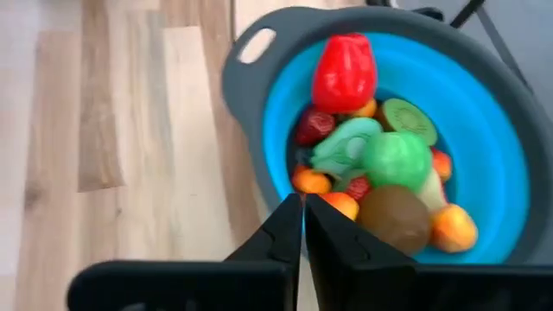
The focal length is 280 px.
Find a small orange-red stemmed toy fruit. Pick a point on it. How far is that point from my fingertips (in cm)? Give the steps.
Where the fingertips would meet: at (304, 205), depth ≈ 10.9 cm
Small orange-red stemmed toy fruit: at (344, 203), depth ≈ 18.1 cm
Ahead = object depth - fingertip depth = 18.1 - 10.9 = 7.2 cm
Right of the fingertips ≈ 3.3 cm
Down from the fingertips ≈ 1.1 cm
Total distance = √(ahead² + right² + down²) = √(7.2² + 3.3² + 1.1²) = 8.0 cm
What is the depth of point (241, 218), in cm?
26.7
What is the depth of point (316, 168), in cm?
22.0
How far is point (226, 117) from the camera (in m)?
0.300
